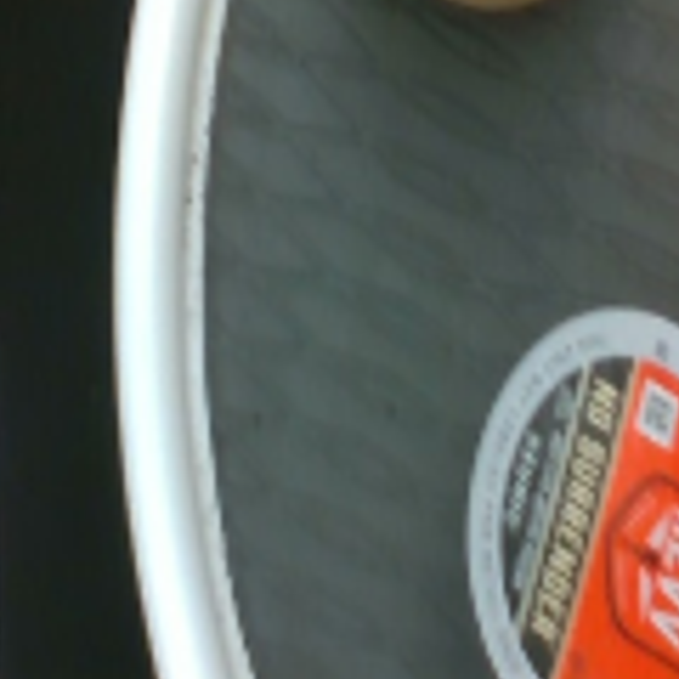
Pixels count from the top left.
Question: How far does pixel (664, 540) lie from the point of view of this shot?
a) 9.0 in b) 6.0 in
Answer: a)

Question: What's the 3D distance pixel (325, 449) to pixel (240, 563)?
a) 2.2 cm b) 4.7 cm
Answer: a)

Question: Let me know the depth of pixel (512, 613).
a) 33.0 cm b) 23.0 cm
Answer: b)

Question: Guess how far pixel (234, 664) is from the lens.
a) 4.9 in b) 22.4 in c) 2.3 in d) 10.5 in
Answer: d)

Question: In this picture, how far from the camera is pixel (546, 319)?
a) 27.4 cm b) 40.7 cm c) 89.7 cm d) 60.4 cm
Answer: a)

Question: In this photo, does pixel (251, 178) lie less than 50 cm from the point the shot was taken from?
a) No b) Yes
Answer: b)

